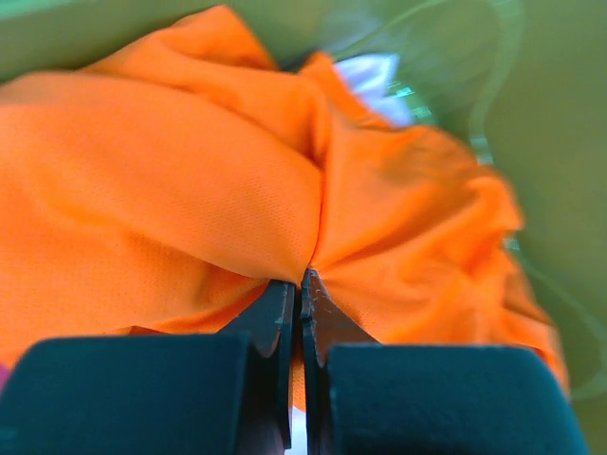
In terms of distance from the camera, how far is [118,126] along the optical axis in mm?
127

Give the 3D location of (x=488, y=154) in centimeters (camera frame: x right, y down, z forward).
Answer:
(12.8, -5.3, 25.5)

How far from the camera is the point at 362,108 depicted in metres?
0.241

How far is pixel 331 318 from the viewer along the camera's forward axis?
9.3cm

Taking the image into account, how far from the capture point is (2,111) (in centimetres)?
11.5

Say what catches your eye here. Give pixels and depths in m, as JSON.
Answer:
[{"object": "orange t-shirt", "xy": [190, 190], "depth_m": 0.129}]

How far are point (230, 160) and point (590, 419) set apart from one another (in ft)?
0.757

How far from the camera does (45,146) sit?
0.116 metres

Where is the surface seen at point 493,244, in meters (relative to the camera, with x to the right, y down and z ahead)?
(0.114, 0.008, 0.222)

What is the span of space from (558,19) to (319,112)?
12.9 centimetres

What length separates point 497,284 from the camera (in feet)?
0.692

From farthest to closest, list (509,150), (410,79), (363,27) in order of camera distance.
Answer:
(410,79)
(509,150)
(363,27)

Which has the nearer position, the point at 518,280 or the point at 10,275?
the point at 10,275

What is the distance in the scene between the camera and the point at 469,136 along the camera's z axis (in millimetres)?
261

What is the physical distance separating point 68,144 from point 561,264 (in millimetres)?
269

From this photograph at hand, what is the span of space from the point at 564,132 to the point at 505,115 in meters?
0.037

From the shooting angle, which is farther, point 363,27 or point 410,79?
point 410,79

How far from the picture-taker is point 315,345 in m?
0.074
